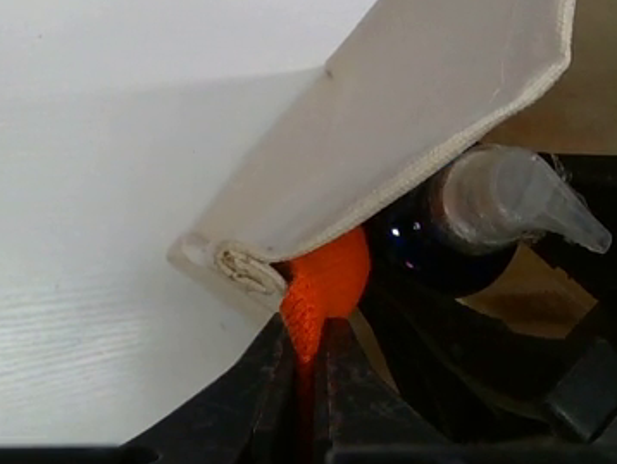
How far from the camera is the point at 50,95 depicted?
355 mm

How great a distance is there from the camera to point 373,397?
9.5cm

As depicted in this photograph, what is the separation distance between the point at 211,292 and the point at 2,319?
103 mm

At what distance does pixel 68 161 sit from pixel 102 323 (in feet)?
0.279

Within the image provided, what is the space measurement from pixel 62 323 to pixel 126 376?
42mm

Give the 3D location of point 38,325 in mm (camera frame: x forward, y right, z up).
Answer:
(339, -134, -47)

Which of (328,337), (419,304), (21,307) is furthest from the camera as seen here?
(21,307)

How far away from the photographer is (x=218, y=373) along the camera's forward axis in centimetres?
35.5

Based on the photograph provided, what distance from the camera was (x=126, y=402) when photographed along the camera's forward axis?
344 millimetres

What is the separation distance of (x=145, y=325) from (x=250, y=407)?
0.889 feet

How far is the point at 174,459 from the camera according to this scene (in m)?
0.072

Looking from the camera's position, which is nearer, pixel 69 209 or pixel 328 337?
pixel 328 337

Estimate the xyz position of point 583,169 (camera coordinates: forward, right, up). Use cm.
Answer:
(19.5, 8.1, 1.8)

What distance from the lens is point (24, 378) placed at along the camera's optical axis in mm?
335

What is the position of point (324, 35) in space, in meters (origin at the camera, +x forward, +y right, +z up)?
(0.391, 0.010, 0.113)

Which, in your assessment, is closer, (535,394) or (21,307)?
(535,394)

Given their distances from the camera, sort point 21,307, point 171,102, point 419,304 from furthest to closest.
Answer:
1. point 171,102
2. point 21,307
3. point 419,304

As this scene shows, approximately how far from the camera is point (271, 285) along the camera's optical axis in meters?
0.133

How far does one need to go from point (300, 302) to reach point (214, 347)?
0.241 m

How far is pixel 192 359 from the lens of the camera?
35.3 centimetres

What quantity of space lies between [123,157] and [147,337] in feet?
0.309

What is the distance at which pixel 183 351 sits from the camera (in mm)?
353
